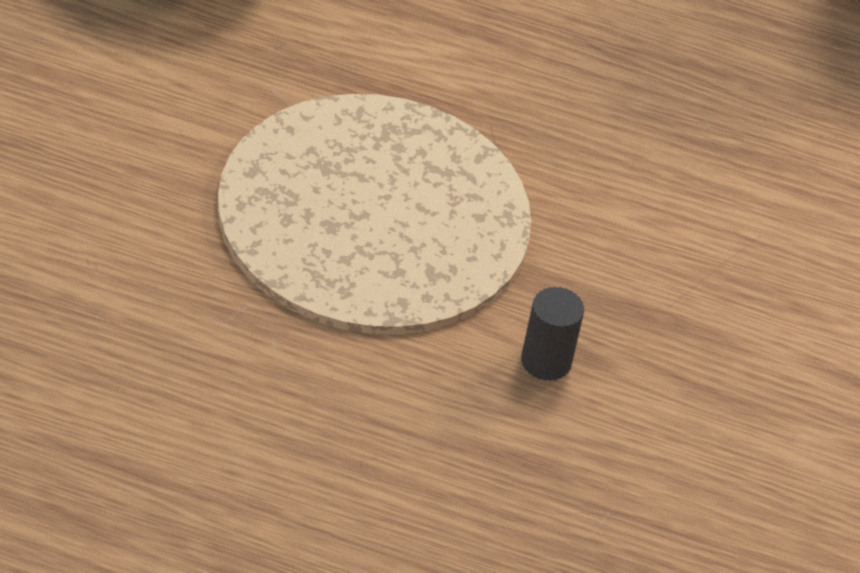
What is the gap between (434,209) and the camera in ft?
4.17

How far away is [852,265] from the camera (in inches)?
50.46

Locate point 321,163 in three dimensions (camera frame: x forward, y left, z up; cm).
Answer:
(127.7, 3.7, 4.1)

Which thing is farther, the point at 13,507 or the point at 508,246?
the point at 508,246

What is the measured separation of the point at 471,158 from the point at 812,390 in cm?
14.2

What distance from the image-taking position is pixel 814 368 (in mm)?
1249

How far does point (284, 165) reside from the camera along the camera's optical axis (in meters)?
1.27

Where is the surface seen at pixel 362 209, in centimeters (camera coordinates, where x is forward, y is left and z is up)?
(126.6, 2.2, 2.5)

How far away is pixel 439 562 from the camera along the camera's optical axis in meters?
1.18

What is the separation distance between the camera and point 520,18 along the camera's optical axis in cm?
134.1

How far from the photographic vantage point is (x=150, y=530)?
1172mm

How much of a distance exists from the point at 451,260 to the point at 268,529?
0.421 feet

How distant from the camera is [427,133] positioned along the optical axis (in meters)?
1.29

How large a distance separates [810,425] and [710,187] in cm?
10.6

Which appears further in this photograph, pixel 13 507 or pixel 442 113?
pixel 442 113

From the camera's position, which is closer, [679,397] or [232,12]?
[679,397]

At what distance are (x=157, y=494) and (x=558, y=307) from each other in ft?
0.47

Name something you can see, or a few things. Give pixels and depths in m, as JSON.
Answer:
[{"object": "coaster", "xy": [374, 214], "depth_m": 1.265}]
